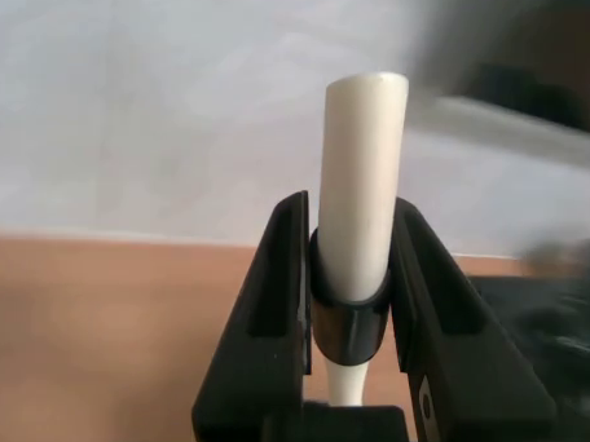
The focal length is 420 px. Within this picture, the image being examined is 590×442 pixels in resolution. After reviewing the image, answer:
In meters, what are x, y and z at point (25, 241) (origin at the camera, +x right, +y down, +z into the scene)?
(-0.383, 0.029, 0.611)

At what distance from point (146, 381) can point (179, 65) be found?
41.4cm

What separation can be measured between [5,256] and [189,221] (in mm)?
271

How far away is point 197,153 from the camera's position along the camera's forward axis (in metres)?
0.668

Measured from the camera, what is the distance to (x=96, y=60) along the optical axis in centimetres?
55.7

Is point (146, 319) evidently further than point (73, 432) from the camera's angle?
Yes

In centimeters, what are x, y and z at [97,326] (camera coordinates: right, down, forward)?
(-25.5, 13.7, 55.3)

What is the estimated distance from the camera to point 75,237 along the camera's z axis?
65.4 centimetres

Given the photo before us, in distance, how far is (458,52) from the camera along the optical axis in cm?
52.8

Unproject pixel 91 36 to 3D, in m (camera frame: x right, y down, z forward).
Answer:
(-0.255, -0.232, 0.540)

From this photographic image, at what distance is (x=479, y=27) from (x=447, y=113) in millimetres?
120

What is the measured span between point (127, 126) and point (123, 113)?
21 mm

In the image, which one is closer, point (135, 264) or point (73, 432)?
point (73, 432)

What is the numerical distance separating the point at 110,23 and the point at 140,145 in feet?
0.565

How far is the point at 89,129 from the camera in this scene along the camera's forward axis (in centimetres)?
61.9

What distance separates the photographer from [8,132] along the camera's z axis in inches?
23.53

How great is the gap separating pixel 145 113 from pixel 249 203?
0.227 metres

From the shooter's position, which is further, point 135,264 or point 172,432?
point 135,264

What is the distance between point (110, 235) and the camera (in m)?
0.689

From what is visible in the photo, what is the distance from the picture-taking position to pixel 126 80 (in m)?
0.578

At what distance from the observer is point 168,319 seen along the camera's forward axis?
60.2cm
